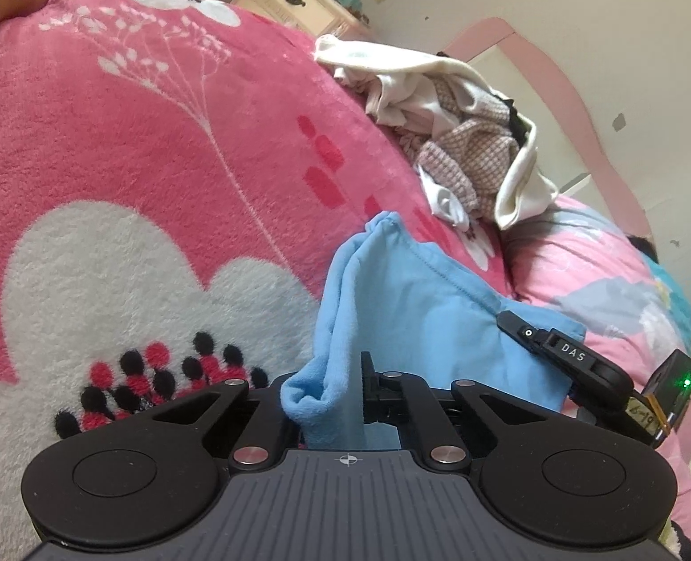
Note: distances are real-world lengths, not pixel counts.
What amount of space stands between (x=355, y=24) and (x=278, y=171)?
1002mm

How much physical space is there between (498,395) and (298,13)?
1.29m

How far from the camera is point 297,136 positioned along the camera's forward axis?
29.3cm

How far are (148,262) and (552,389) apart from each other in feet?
0.94

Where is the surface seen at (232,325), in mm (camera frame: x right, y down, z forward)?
(-54, 22, 152)

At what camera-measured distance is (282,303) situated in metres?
0.18

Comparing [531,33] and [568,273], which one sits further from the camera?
[531,33]

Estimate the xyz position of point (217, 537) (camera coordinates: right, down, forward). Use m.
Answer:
(-0.020, 0.040, 0.038)

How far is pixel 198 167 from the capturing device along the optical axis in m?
0.18

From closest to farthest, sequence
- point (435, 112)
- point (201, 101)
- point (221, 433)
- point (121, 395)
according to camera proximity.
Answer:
point (221, 433) < point (121, 395) < point (201, 101) < point (435, 112)

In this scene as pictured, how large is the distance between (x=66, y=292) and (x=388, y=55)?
0.58 m

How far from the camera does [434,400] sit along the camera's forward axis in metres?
0.08

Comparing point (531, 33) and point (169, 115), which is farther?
point (531, 33)

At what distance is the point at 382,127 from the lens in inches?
20.52

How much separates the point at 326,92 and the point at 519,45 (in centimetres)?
113.3

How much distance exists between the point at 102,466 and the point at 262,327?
12.0cm

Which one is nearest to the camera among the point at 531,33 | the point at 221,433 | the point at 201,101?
the point at 221,433

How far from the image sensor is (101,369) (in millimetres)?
97

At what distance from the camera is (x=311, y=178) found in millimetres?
276

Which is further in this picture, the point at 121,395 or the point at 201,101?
the point at 201,101

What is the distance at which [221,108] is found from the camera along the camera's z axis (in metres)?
0.22

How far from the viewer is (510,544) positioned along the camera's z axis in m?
0.04

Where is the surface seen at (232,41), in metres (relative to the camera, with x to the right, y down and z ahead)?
(-0.129, -0.271, 0.289)
